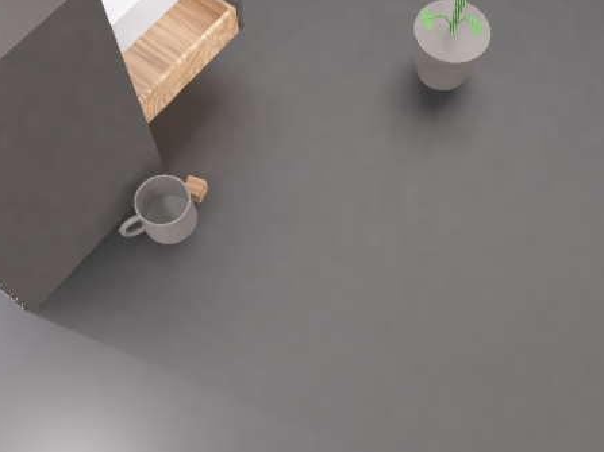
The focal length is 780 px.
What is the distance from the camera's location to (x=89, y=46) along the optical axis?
96.3cm

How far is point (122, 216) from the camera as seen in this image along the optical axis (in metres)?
1.318

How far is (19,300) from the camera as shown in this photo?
120.0 cm

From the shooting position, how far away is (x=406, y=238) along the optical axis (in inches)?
51.30

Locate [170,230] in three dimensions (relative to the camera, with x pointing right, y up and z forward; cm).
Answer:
(-20.7, -0.6, 125.2)

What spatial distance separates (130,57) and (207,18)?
0.483 ft

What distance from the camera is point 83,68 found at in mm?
979

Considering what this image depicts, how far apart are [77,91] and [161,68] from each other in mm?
314

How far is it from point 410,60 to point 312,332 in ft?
1.803

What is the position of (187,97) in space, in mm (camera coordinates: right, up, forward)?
(-206, 231, 1408)

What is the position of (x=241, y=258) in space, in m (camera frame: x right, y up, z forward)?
(-0.099, -0.053, 1.292)

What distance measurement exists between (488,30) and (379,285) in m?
0.480

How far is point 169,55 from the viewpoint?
130.4 cm

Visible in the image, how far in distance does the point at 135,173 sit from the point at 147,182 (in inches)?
0.99

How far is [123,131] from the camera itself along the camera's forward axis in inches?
45.42

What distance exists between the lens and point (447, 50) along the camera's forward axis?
130.3 centimetres

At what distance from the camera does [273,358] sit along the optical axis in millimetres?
1229
